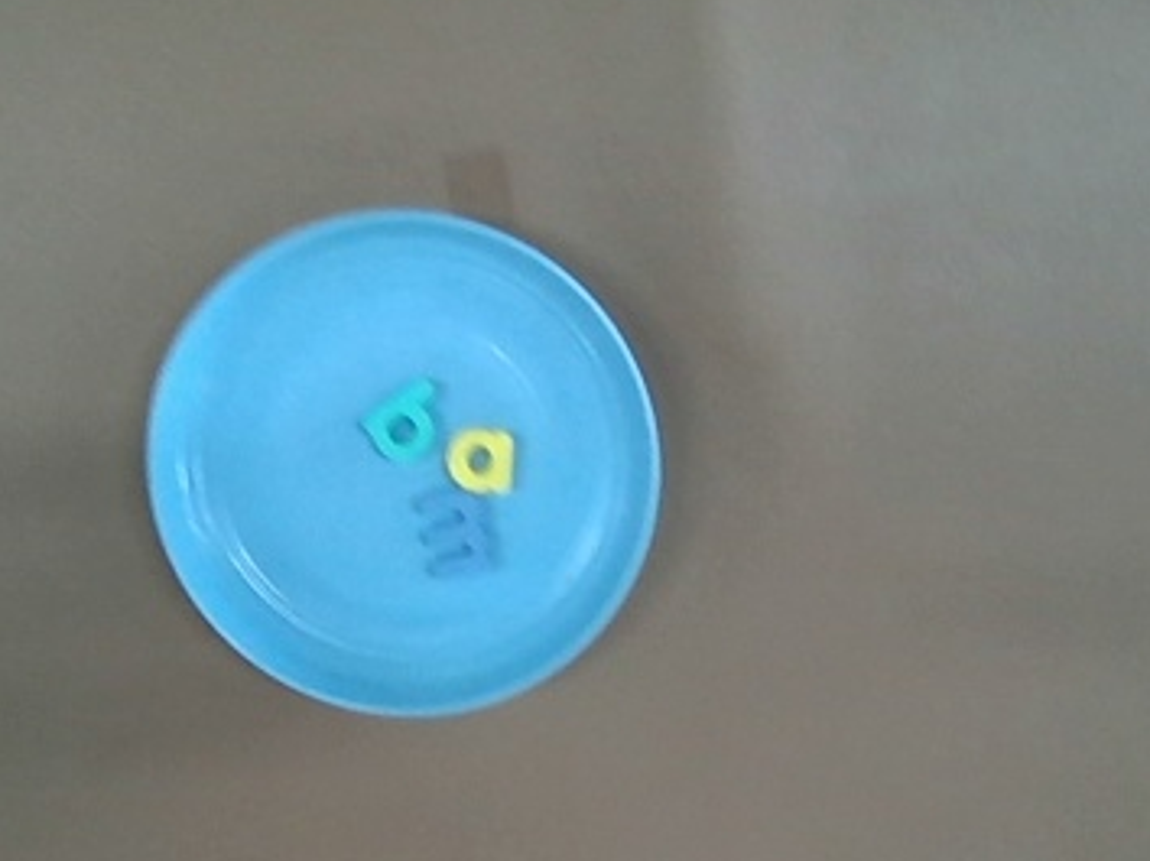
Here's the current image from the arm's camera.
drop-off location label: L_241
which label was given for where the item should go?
the label given for the drop-off is L_241.

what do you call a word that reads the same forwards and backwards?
it's called a palindrome.

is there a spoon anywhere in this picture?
no, there's no spoon in view.

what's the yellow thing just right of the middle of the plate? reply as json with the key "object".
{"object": "plastic letter a"}

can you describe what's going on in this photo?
a round blue plate sits on a plain brownish surface, seen from above. a few small plastic letters in different colours are lying near the middle of it. the rest of the surface is mostly empty and a bit blurry.

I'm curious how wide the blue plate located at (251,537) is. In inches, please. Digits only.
7.9

